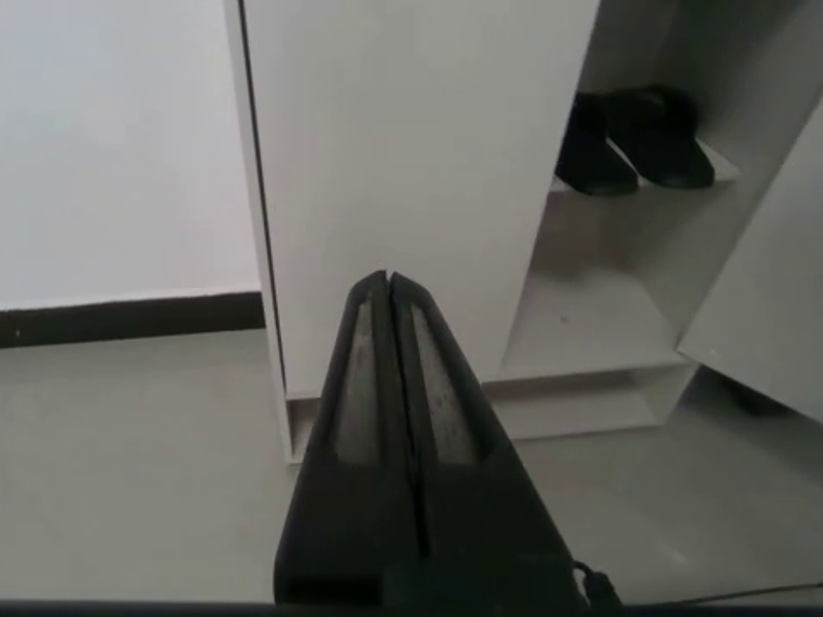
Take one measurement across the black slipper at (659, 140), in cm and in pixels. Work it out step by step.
Actual size: about 8.0 cm
Opposite edges: (622, 151), (695, 130)
Apparent size = sqrt((695 - 622)^2 + (151 - 130)^2) = 76 px
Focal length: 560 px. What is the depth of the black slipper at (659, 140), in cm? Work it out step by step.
Distance = focal length * actual size / apparent size = 560 * 8.0 / 76 = 58.9 cm
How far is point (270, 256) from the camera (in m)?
0.456
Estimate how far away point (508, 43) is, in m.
0.374
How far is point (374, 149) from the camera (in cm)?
40.8
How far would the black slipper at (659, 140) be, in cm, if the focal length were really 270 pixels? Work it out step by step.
Distance = focal length * actual size / apparent size = 270 * 8.0 / 76 = 28.4 cm
